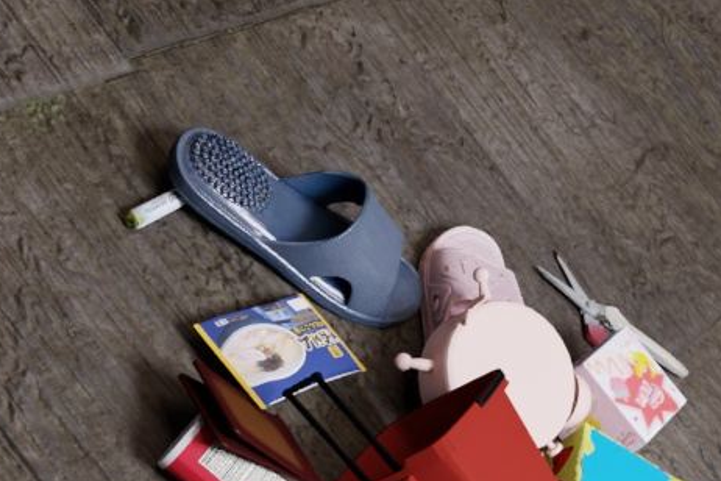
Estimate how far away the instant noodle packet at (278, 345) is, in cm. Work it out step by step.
Edges: (192, 326), (364, 370)
Actual size across the view ≈ 14.2 cm
Apparent size = √((364 - 192)² + (370 - 326)²) = 178 px
Focal length ≈ 1430 px
Depth = focal length · actual size / apparent size = 1430 · 14.2 / 178 = 114.1 cm
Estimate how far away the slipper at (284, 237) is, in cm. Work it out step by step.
Edges: (181, 134), (419, 309)
Actual size across the view ≈ 24.8 cm
Apparent size = √((419 - 181)² + (309 - 134)²) = 295 px
Depth = focal length · actual size / apparent size = 1430 · 24.8 / 295 = 120.2 cm
